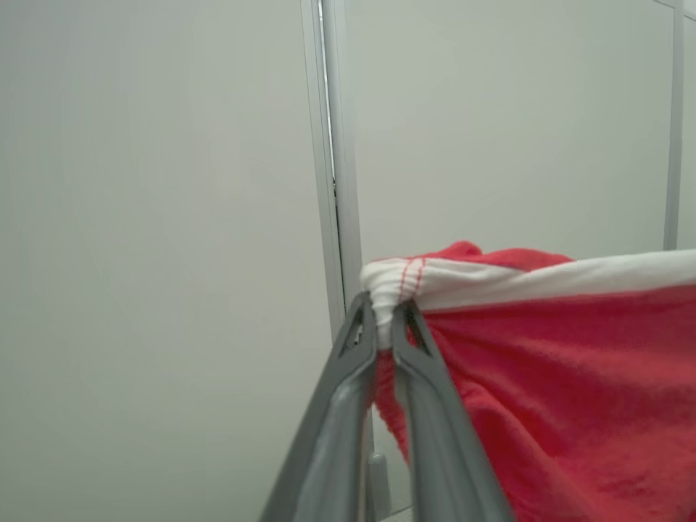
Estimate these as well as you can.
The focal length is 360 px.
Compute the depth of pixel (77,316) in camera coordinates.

542 mm

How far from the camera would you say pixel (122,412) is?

570 mm

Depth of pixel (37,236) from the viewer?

519 mm

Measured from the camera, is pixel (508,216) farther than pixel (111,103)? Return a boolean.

true

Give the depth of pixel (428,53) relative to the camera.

687 mm

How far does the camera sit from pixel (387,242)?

693 mm

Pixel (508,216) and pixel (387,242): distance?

313 mm

